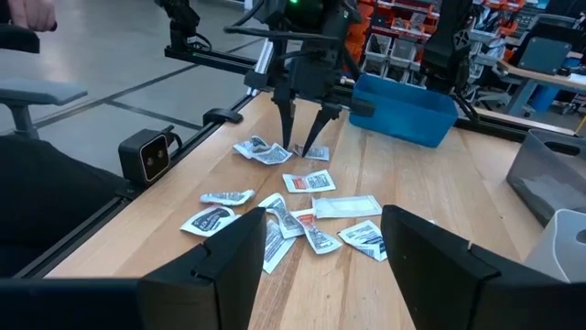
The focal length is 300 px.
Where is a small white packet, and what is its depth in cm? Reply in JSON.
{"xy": [316, 182], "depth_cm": 38.4}
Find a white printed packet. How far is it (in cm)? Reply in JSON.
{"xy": [234, 198], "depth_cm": 32.9}
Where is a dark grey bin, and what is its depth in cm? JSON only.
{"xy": [546, 175], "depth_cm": 39.0}
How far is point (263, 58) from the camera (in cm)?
62.1
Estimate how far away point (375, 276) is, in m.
0.278
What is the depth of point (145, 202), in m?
0.310
